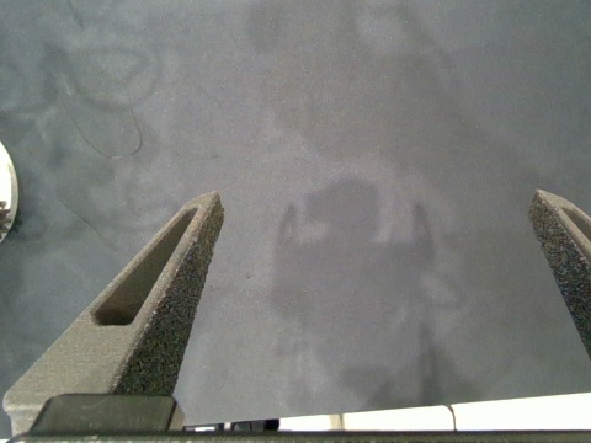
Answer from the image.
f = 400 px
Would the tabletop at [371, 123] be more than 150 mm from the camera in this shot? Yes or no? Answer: yes
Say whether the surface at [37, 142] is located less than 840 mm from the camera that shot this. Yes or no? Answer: yes
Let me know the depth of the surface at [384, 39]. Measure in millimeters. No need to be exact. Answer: 315
